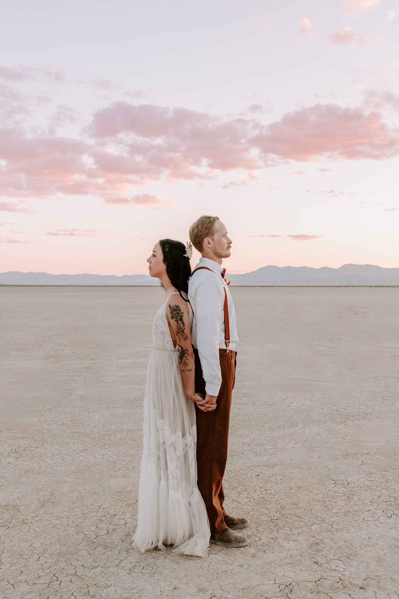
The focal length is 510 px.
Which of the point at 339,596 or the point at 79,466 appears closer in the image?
the point at 339,596

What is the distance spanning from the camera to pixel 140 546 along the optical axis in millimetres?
3186

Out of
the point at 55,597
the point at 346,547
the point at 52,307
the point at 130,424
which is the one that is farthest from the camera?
the point at 52,307

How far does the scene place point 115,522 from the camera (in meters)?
3.57

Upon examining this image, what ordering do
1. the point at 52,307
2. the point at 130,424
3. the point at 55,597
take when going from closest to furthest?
1. the point at 55,597
2. the point at 130,424
3. the point at 52,307

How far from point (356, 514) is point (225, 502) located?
3.18 ft

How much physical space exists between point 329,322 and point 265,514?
16.9 metres

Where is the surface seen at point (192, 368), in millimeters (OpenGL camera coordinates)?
(-45, -437, -3217)

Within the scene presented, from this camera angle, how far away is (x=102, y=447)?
5082 millimetres

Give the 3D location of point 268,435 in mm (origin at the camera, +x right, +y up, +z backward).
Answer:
(743, -1463, -5488)

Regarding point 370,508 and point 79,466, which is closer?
point 370,508

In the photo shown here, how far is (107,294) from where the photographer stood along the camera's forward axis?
236 feet

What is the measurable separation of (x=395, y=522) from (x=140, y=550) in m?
1.77

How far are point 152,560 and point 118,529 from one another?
0.46 m

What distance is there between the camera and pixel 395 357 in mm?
10703

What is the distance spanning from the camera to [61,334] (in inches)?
598

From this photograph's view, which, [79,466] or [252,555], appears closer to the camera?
[252,555]

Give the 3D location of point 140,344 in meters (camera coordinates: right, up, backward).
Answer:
(-1.49, -1.14, -12.80)

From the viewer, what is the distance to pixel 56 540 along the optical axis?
130 inches

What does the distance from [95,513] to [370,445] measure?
2.87 meters

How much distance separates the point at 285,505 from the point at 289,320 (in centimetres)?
1732

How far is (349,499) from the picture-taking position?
12.8 feet

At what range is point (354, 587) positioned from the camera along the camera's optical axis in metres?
2.79
